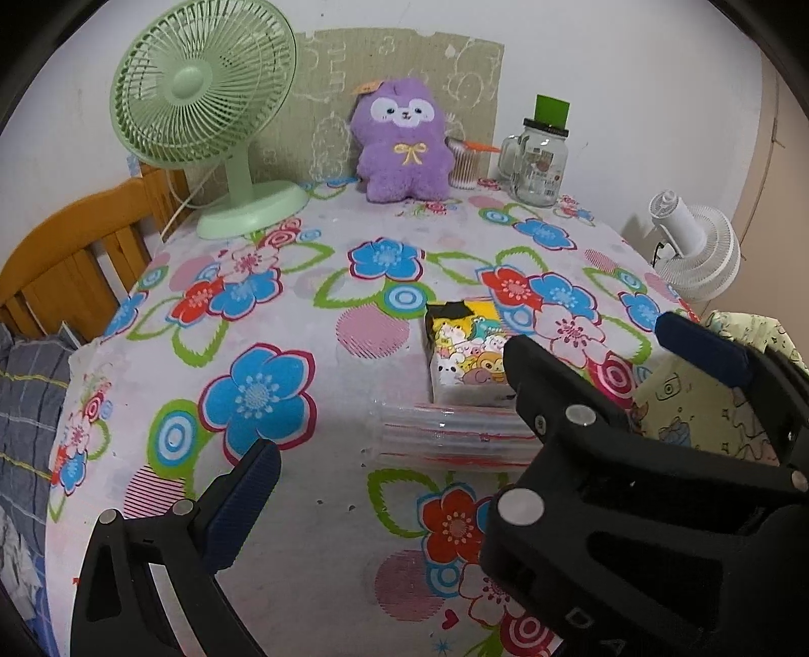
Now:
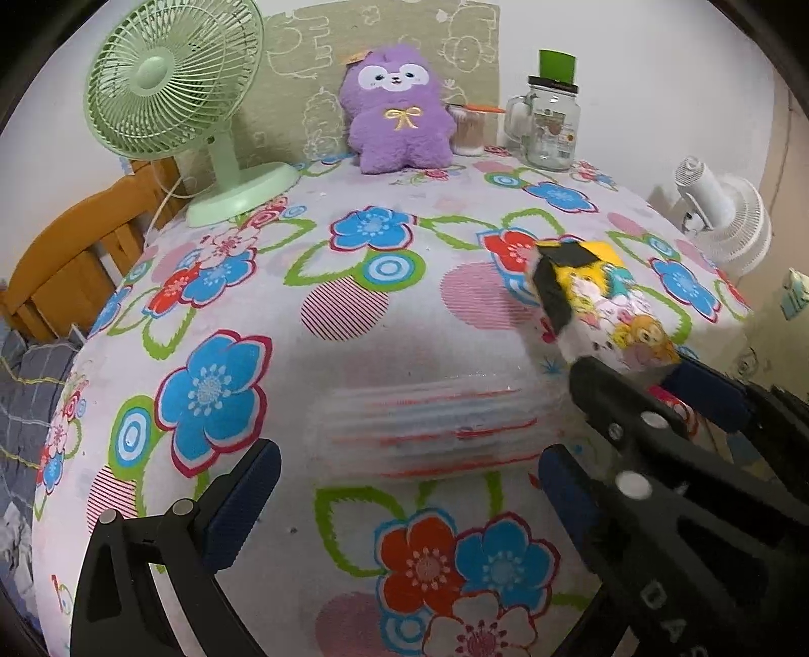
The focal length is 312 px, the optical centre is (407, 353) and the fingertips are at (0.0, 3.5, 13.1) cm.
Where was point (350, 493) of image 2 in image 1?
[396, 476]
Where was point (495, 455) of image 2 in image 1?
[504, 457]
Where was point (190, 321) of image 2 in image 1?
[224, 332]
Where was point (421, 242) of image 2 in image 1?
[430, 276]
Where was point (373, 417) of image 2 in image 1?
[412, 418]
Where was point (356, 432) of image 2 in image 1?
[396, 430]
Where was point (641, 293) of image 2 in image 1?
[609, 323]
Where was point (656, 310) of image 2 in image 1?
[620, 338]
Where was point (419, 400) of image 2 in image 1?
[446, 408]
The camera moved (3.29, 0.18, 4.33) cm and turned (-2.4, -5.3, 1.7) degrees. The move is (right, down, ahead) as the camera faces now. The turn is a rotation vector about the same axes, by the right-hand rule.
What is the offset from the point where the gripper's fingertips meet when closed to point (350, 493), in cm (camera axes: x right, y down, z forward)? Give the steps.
Same point in image 1: (396, 476)
Lens distortion: small
With the camera's turn undone = (396, 476) rotated by (2.4, 5.3, -1.7) degrees = (428, 461)
Disparity in x = 428 - 350 = 78 px
Pixels from centre = 428 - 407 = 21 px
Depth = (focal length * move right - pixels from centre * move ahead) / disparity = (312 * 3.29 - 21 * 4.33) / 78 = (1026.48 - 90.93) / 78 = 935.55 / 78 = 12.0 cm
Right of the camera ~ -2.4 cm
Down from the camera ~ 5.9 cm
From the fingertips = (right, down, depth) - fingertips = (-2.4, 5.9, 12.0) - (0.0, 3.5, 13.1) = (-2.4, 2.4, -1.1) cm
Between the fingers? no
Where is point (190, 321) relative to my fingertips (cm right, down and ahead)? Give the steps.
Same point in image 1: (224, 332)
Lens distortion: too large to triangulate
Estimated depth ~ 18.7 cm
Right of the camera ~ -15.9 cm
Down from the camera ~ -2.3 cm
From the fingertips = (right, down, depth) - fingertips = (-15.9, -2.3, 18.7) - (0.0, 3.5, 13.1) = (-15.9, -5.8, 5.6) cm
Between the fingers? no
